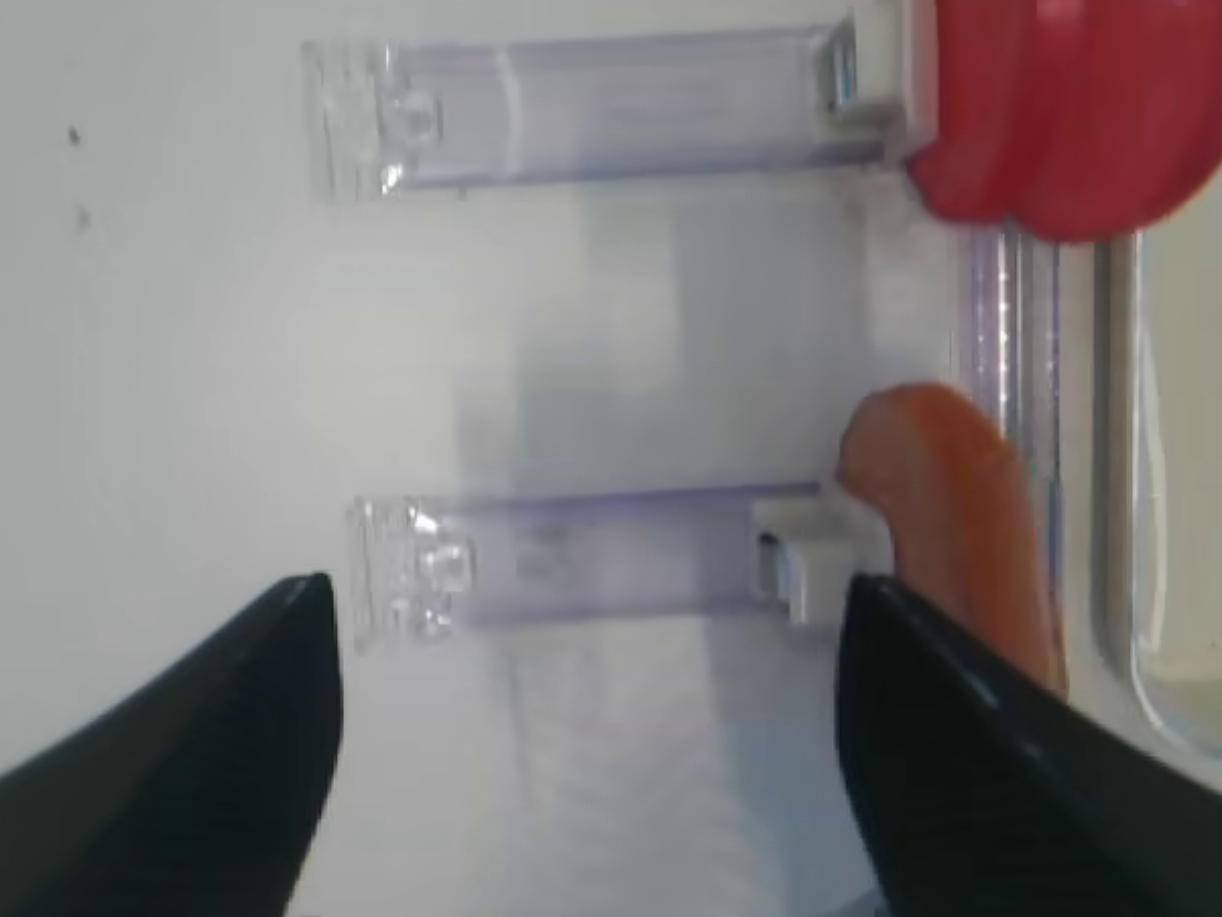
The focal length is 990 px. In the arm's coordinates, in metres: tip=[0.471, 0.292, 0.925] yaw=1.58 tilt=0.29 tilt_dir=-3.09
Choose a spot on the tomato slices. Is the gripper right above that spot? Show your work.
Tomato slices: pixel (1072, 86)
Where the gripper would land: (589, 442)
Offset right in the picture: about 0.089 m
Offset up in the picture: about 0.076 m
Picture right, in the arm's axes = (cos(yaw), sin(yaw)) = (cos(1.58), sin(1.58)) = (-0.009, 1.000)
Picture up, in the arm's axes = (-sin(yaw), cos(yaw)) = (-1.000, -0.009)
Move = offset right * picture right + offset up * picture up = 0.089 * (-0.009, 1.000) + 0.076 * (-1.000, -0.009) = (-0.077, 0.088) m
Target = tip + move = (0.471, 0.292) + (-0.077, 0.088) = (0.394, 0.380) m
Distance to move = sqrt((-0.077)^2 + 0.088^2) = 0.117 m
Lined up (within 0.02 m)? 0.117 >= 0.02, so no
